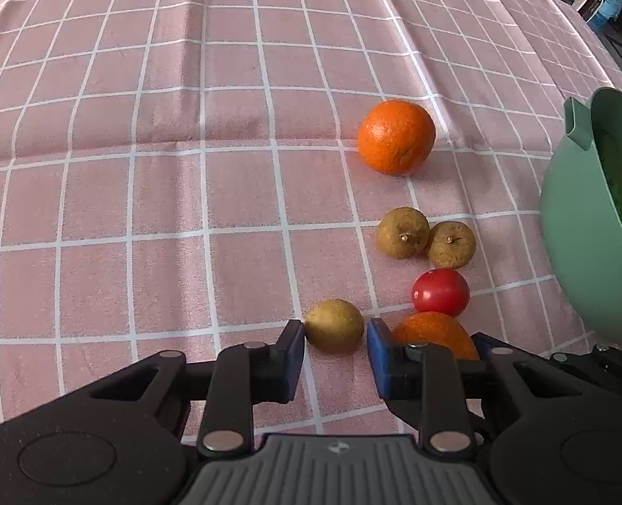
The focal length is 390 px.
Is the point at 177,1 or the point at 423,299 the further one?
the point at 177,1

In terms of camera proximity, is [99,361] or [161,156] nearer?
[99,361]

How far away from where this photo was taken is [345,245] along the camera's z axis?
195 mm

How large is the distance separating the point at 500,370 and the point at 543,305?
0.16 meters

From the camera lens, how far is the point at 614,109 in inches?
8.29

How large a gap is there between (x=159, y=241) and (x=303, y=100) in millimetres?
119

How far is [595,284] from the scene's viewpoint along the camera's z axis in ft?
0.56

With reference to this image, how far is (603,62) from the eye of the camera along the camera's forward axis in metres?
0.40

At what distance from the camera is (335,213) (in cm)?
20.0

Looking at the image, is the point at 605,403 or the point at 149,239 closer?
the point at 605,403

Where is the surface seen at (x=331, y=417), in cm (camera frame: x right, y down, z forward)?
(0.8, 7.5, 16.4)

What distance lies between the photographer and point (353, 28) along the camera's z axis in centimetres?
26.2

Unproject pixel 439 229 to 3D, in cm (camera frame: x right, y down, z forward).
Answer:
(6.5, -1.2, 18.8)

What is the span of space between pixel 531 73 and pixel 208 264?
0.35 m

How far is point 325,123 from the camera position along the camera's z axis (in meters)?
0.22

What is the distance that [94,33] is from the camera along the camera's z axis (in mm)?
208

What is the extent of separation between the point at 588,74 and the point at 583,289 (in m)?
0.36
